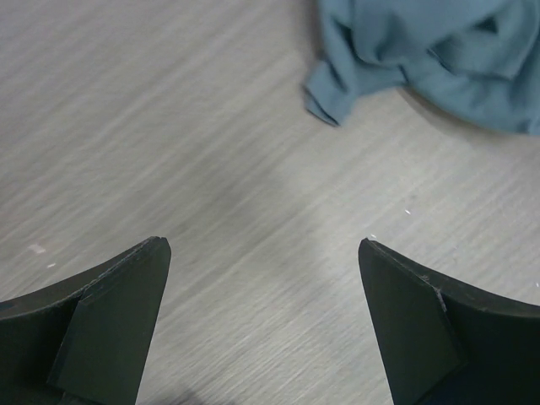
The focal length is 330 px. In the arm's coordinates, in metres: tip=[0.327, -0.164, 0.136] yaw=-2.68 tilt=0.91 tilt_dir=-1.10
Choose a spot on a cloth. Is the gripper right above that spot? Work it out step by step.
Cloth: pixel (467, 54)
Going straight down, the gripper lands at: (266, 231)
Gap right in the image ≈ 0.146 m
Gap up in the image ≈ 0.129 m
Image right, in the arm's axes = (cos(yaw), sin(yaw)) = (cos(-2.68), sin(-2.68)) = (-0.895, -0.445)
Image up, in the arm's axes = (-sin(yaw), cos(yaw)) = (0.445, -0.895)
Move = gap right * image right + gap up * image up = 0.146 * (-0.895, -0.445) + 0.129 * (0.445, -0.895) = (-0.073, -0.180) m
Target = tip + move = (0.327, -0.164) + (-0.073, -0.180) = (0.254, -0.344) m
Length of the move = sqrt((-0.073)^2 + (-0.180)^2) = 0.194 m
Lined up (within 0.02 m)? 0.194 >= 0.02, so no
